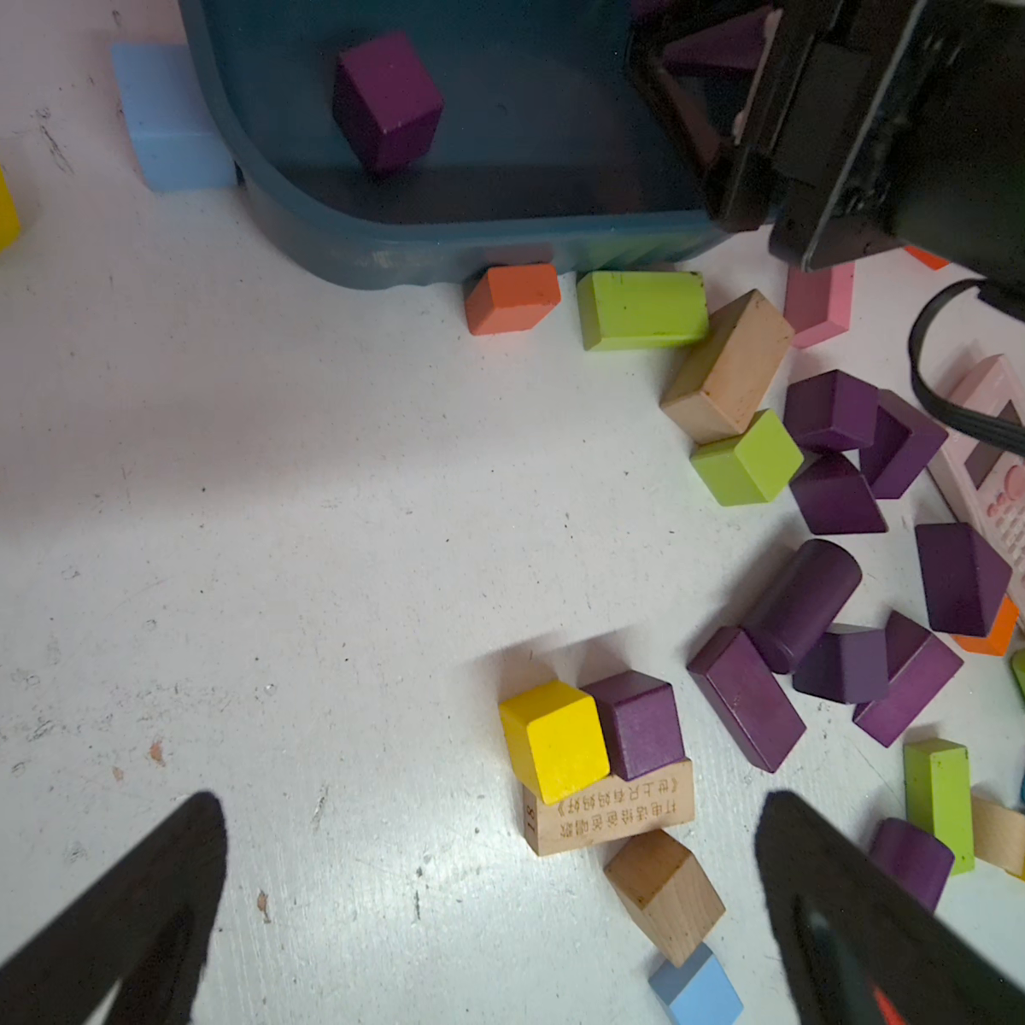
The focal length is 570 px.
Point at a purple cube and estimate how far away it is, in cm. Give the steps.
Position in the image: (388, 101)
Edge pixels: (341, 128), (429, 77)
Apparent size = √((429 − 341)² + (128 − 77)²) = 102 px
Actual size ≈ 3.7 cm
Distance = focal length × actual size ÷ apparent size = 570 × 3.7 ÷ 102 = 20.7 cm
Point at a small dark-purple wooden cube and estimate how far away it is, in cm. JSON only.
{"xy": [832, 400], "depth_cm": 27.3}
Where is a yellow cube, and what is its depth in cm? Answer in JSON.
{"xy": [553, 723], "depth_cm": 21.1}
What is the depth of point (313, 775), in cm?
21.0
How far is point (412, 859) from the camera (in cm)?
22.0
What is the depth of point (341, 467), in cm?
22.0
